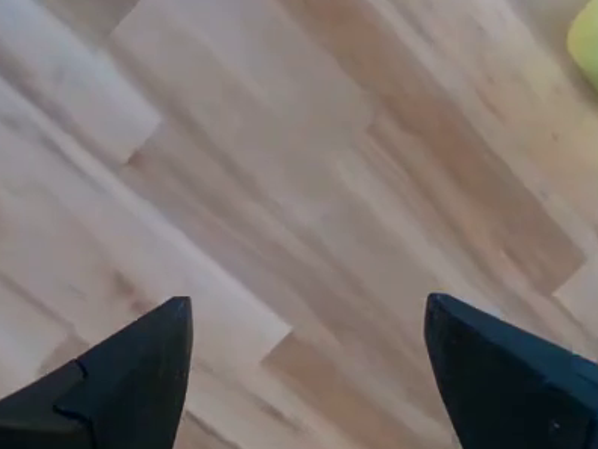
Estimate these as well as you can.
camera range to the surface at x=154, y=20 (cm): 26
nearest to cam (the surface at x=517, y=351|the surface at x=520, y=49): surface at x=517, y=351
the surface at x=14, y=159 range from camera (cm): 26
the surface at x=369, y=103 camera range (cm): 29
the surface at x=24, y=340 depth value (cm): 29
camera-to-surface at x=243, y=242 distance (cm): 30
